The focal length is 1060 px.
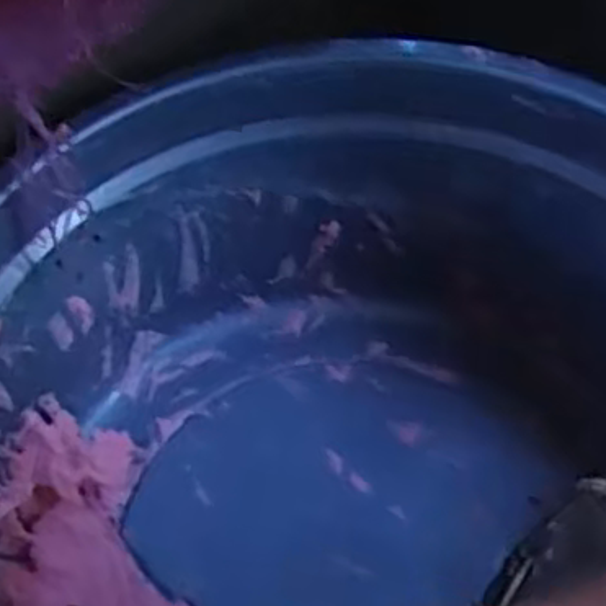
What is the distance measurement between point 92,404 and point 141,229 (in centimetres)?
11.1

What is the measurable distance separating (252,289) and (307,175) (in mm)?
91

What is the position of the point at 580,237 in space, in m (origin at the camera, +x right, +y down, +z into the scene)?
(0.142, -0.034, 0.556)

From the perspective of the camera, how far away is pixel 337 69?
1.655ft

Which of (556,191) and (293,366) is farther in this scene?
(293,366)

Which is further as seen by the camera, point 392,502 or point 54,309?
point 392,502

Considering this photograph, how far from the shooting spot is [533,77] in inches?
19.92

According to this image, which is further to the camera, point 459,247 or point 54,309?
point 459,247

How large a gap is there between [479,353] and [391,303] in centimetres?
5.6

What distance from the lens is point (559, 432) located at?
58.5 cm

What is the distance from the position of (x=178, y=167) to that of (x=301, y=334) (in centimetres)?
14.9

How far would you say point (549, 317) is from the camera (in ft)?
1.902

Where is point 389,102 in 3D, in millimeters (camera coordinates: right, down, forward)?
(43, -99, 519)

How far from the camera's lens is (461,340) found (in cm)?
60.6

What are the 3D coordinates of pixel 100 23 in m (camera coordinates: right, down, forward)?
(-0.084, -0.116, 0.427)

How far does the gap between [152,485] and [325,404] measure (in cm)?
10.7

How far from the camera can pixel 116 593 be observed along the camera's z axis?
52.1 cm

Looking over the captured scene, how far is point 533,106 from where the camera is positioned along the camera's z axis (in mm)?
509

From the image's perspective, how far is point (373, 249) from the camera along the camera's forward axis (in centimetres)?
60.8

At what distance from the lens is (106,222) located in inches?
20.61

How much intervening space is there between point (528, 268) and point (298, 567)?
198 millimetres
